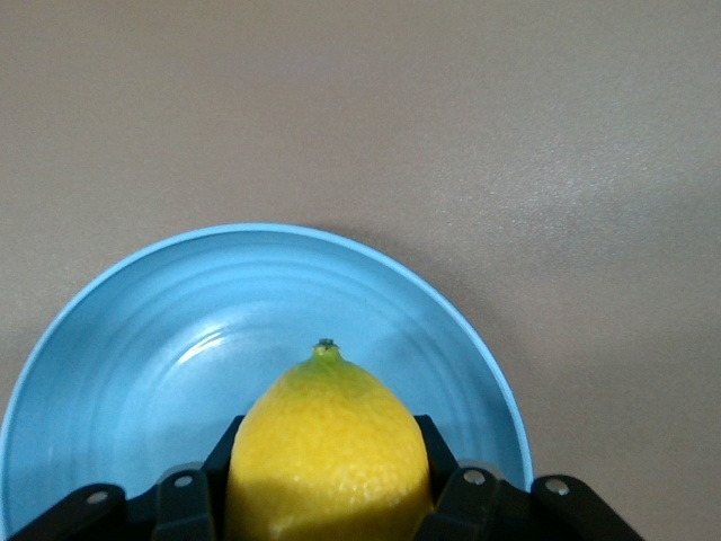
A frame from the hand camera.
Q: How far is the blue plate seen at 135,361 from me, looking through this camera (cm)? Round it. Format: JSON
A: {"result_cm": 18}
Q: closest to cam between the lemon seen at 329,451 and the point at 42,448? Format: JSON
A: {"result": "lemon seen at 329,451"}
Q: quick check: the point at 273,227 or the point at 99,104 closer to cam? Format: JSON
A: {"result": "point at 273,227"}
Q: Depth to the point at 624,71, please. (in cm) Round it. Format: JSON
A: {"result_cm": 17}
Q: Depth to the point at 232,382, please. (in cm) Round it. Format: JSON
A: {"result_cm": 18}
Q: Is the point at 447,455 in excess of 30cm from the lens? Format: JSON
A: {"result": false}
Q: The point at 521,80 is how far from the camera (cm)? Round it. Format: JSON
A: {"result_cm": 18}
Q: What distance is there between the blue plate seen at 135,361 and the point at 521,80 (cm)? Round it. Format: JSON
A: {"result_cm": 20}
